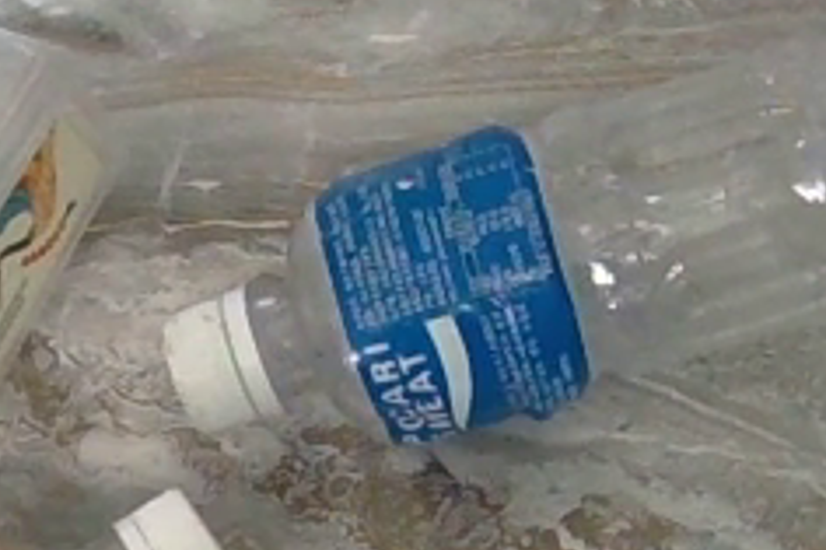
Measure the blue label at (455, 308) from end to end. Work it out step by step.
True span: about 6.0 cm
Edges: (413, 156), (488, 423)
Apparent span = sqrt((488 - 413)^2 + (423 - 156)^2) = 277 px
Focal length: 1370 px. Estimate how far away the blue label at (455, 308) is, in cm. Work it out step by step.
Distance = focal length * true span / apparent span = 1370 * 6.0 / 277 = 29.7 cm
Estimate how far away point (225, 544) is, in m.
0.334
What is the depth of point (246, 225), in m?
0.381
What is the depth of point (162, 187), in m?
0.396
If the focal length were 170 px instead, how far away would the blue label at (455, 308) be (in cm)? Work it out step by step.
Distance = focal length * true span / apparent span = 170 * 6.0 / 277 = 3.7 cm
